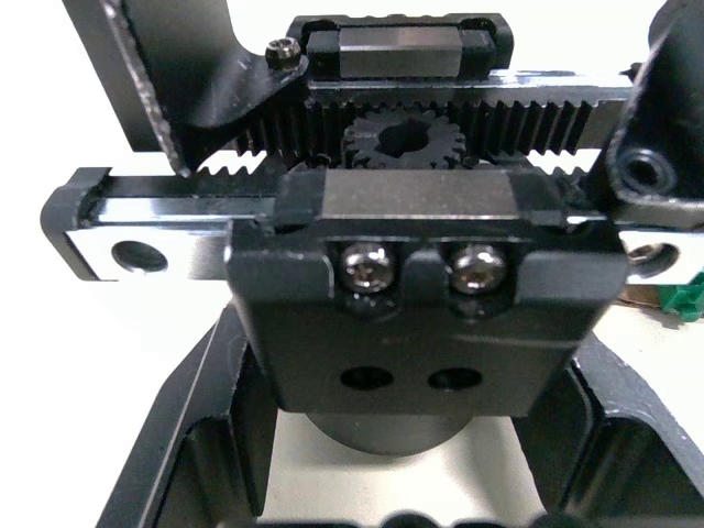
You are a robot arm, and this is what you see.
Which is more close to camera, point 47,326 or point 356,119? point 356,119
Tell me if point 480,452 is nearer to the camera than 13 centimetres. yep
If you stretched a string from point 480,452 straight to point 47,326, how long would it be? [centimetres] Just the number. 11.1
From the camera, how far is point 437,483? [centimetres] Just the number. 8.4
